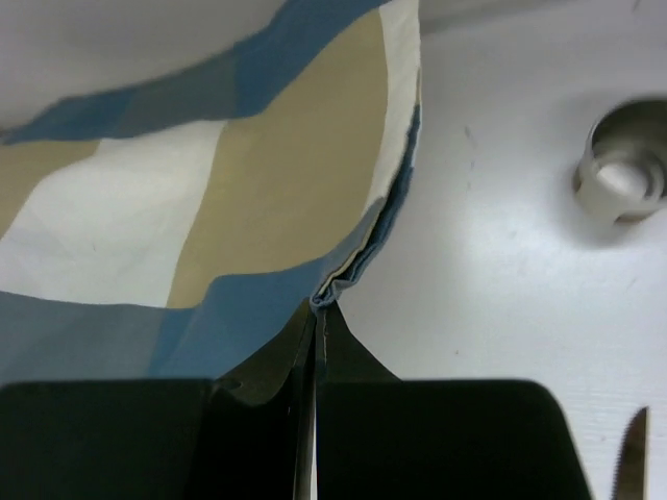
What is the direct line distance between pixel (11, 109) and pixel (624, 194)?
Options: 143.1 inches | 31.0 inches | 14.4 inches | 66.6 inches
31.0 inches
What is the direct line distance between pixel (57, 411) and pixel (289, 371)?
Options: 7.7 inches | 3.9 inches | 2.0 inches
2.0 inches
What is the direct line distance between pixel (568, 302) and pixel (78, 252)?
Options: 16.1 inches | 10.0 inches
16.1 inches
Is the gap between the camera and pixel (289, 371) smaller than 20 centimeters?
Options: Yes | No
Yes
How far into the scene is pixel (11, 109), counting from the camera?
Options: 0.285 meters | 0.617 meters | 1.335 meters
0.617 meters
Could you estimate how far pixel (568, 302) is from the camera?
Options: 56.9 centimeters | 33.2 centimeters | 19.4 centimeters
33.2 centimeters
